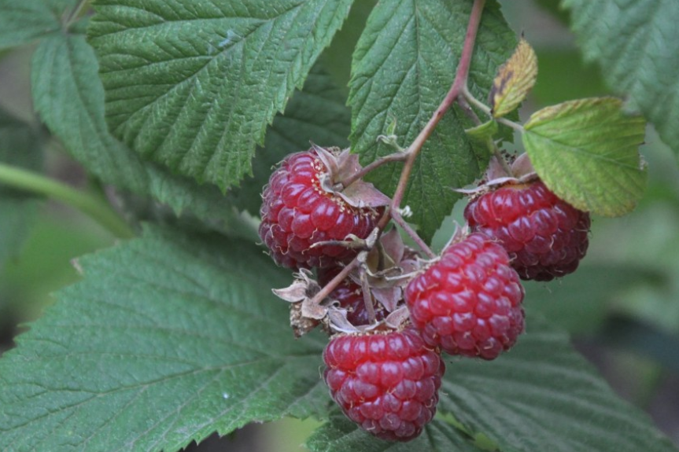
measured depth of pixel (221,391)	8.4 inches
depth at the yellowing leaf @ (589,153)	7.4 inches
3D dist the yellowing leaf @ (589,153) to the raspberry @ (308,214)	1.6 inches
